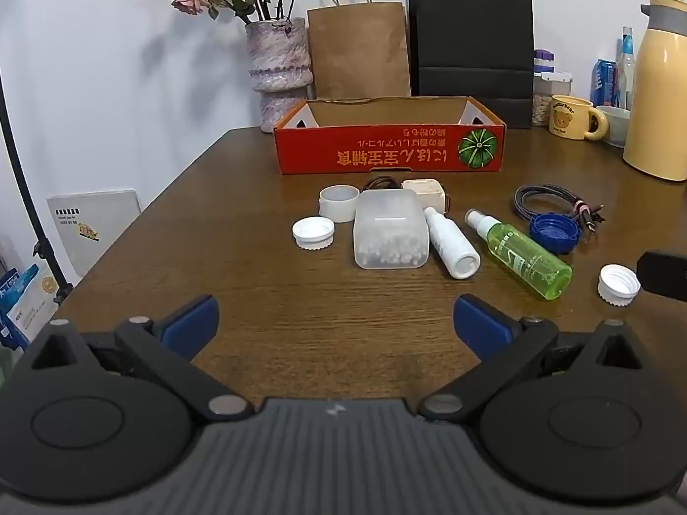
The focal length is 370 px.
Which of the white charger or the blue lid does not have the other one to its right, from the camera's view?
the blue lid
To tow the white charger over to the blue lid, which way should the robot drag it, left or right?
right
Is the claim 'the yellow mug is nearer the camera than the white bottle at x=453, y=245' true?
no
Rotate this image 180 degrees: would the yellow mug then appear lower than the green spray bottle at x=522, y=255?
yes
In an unaltered print of this photo, which half, left or right, should you tell a friend to check for the yellow mug?
right
